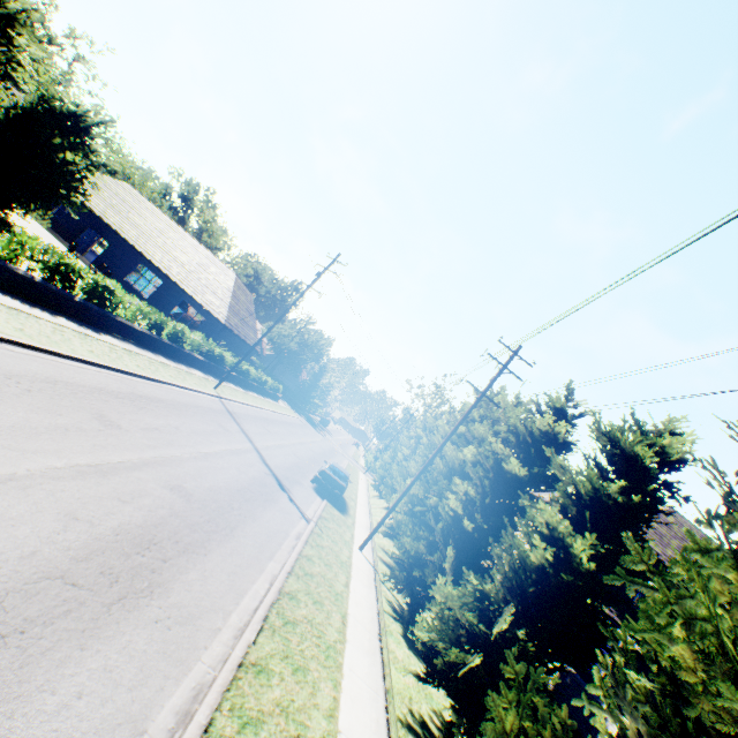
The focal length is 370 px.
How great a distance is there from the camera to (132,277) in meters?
41.5

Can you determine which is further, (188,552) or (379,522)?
(379,522)

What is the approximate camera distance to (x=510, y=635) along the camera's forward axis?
8070 mm

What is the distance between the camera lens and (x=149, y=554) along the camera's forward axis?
6395 mm

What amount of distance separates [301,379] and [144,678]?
72.0 m

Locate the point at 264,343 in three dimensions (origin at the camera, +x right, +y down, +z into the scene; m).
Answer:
(-21.83, -5.43, 77.19)

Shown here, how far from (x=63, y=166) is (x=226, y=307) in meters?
20.9

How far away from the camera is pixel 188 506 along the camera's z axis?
872 centimetres

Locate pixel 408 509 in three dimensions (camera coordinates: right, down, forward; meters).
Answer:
(2.01, 7.07, 18.61)

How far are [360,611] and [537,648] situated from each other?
4.82 meters

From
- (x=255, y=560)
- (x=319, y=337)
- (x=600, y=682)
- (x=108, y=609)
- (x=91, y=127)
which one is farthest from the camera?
(x=319, y=337)

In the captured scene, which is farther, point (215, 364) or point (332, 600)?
point (215, 364)

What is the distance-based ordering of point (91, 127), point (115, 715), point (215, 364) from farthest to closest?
point (215, 364) → point (91, 127) → point (115, 715)

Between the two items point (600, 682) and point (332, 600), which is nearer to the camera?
point (600, 682)

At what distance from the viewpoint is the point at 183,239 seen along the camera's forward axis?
36.0 m

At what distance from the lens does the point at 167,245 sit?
111 feet

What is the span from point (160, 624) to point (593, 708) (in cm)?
651

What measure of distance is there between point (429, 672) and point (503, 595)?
2463 mm

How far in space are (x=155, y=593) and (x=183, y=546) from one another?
1.60 m

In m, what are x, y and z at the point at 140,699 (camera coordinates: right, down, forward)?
(-2.64, 3.81, 4.25)

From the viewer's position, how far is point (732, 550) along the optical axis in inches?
162

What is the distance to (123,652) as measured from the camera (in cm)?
459

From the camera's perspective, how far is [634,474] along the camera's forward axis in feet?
28.0
